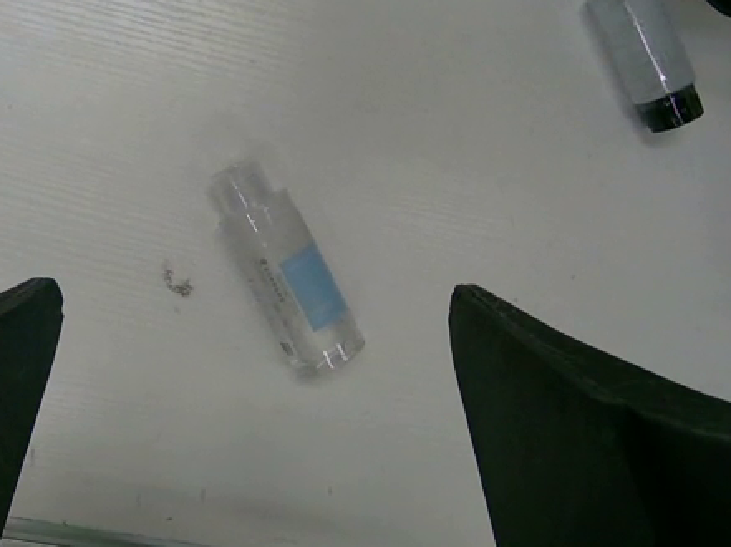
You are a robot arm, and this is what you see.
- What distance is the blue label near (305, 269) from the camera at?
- 323 millimetres
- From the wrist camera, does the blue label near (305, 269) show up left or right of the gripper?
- Right
